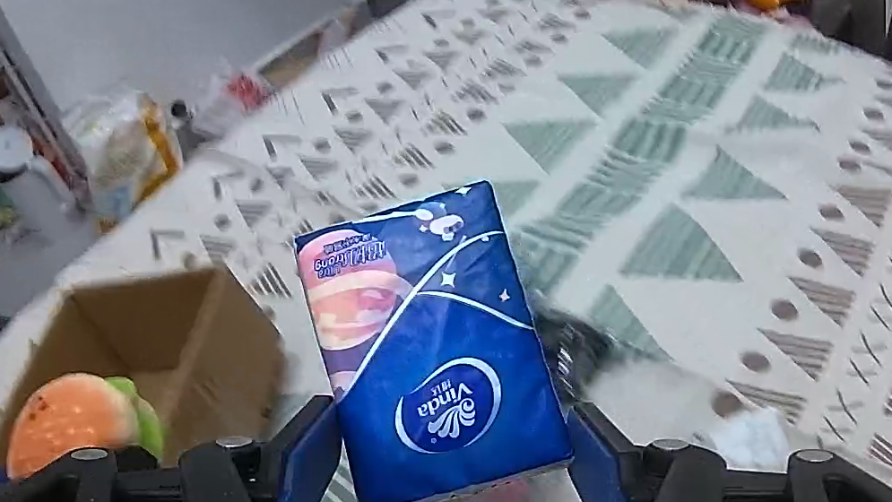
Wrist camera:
Under the rule 'ignore the crumpled white tissue unless it is the farther of it and the blue tissue pack from the lens', is the crumpled white tissue ignored?

no

Compared with the blue tissue pack, does the crumpled white tissue need the focus ring turned more toward minimum focus?

no

In photo terms, if a rope tied to the burger is pulled rightwards, does the burger move toward the centre or away from the centre?

toward the centre

If the burger's image x-coordinate (increasing rightward) were mistakenly reported using the blue tissue pack's, would the value be too large or too small?

too large

If the gripper drifted off the crumpled white tissue and ended up over the blue tissue pack, which way did it drift, right or left?

left

